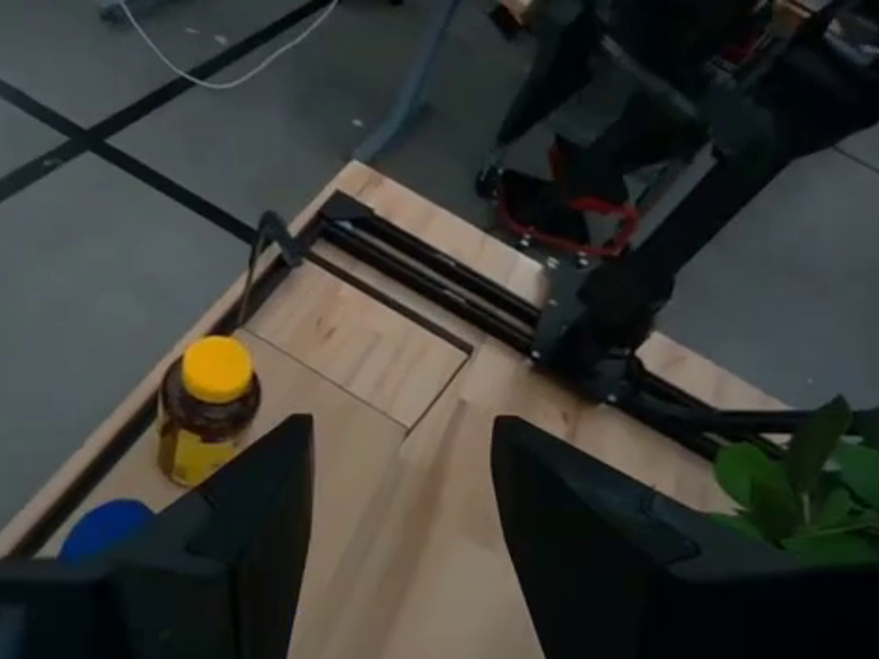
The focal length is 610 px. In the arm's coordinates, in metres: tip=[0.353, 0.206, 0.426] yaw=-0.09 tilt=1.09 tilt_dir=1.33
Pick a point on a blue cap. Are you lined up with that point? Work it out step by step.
Blue cap: pixel (115, 517)
Where the gripper would land if it went straight down: below the picture
Error right in the picture ≈ -0.085 m
Error up in the picture ≈ 0.108 m
Picture right, in the arm's axes = (cos(yaw), sin(yaw)) = (cos(-0.09), sin(-0.09)) = (0.996, -0.090)
Picture up, in the arm's axes = (-sin(yaw), cos(yaw)) = (0.090, 0.996)
Move = error right × picture right + error up × picture up = -0.085 × (0.996, -0.090) + 0.108 × (0.090, 0.996) = (-0.075, 0.115) m
New position = tip + move = (0.353, 0.206) + (-0.075, 0.115) = (0.278, 0.321) m
Length of the move = √((-0.075)² + 0.115²) = 0.137 m
Lined up (within 0.02 m)? 0.137 ≥ 0.02, so no
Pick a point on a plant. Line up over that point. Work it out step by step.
Plant: pixel (846, 504)
Where the gripper would land if it went straight down: below the picture
Error right in the picture ≈ 0.214 m
Error up in the picture ≈ 0.051 m
Picture right, in the arm's axes = (cos(yaw), sin(yaw)) = (cos(-0.09), sin(-0.09)) = (0.996, -0.090)
Picture up, in the arm's axes = (-sin(yaw), cos(yaw)) = (0.090, 0.996)
Move = error right × picture right + error up × picture up = 0.214 × (0.996, -0.090) + 0.051 × (0.090, 0.996) = (0.218, 0.032) m
New position = tip + move = (0.353, 0.206) + (0.218, 0.032) = (0.571, 0.238) m
Length of the move = √(0.218² + 0.032²) = 0.220 m
Lined up already (within 0.02 m)? 0.220 ≥ 0.02, so no
